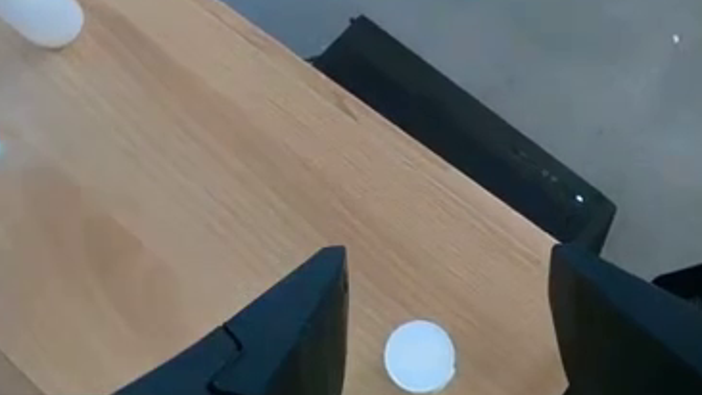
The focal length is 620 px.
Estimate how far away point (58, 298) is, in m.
0.301
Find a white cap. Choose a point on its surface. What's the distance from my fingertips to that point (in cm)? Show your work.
Where the fingertips would meet: at (459, 269), depth ≈ 10.9 cm
White cap: at (419, 353), depth ≈ 23.1 cm
Ahead = object depth − fingertip depth = 23.1 − 10.9 = 12.2 cm
Right of the fingertips ≈ -0.3 cm
Down from the fingertips ≈ 5.2 cm
Total distance = √(ahead² + right² + down²) = √(12.2² + (-0.3)² + 5.2²) = 13.3 cm
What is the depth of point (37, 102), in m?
0.330
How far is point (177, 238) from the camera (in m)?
0.309
